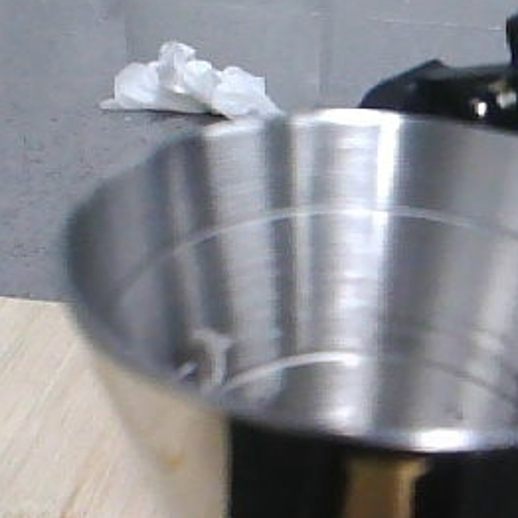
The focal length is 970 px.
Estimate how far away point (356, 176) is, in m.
0.089
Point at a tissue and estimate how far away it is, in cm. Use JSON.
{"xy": [172, 84], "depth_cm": 50.1}
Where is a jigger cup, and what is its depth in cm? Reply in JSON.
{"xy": [388, 335], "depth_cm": 9.3}
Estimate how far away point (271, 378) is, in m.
0.093
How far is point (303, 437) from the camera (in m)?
0.052
